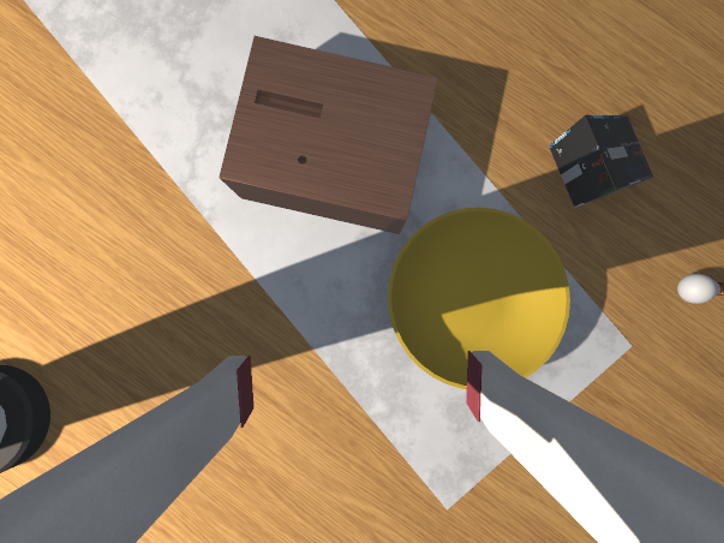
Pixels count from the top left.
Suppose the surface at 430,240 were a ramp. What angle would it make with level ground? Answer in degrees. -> 49
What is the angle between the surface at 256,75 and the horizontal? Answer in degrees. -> 0
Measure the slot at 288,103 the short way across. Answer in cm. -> 1.1
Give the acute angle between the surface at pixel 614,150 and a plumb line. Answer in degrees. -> 55
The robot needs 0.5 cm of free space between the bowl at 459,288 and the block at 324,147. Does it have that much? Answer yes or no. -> yes
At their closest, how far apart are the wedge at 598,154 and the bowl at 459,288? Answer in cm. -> 5.6
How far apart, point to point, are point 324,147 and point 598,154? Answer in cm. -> 21.2
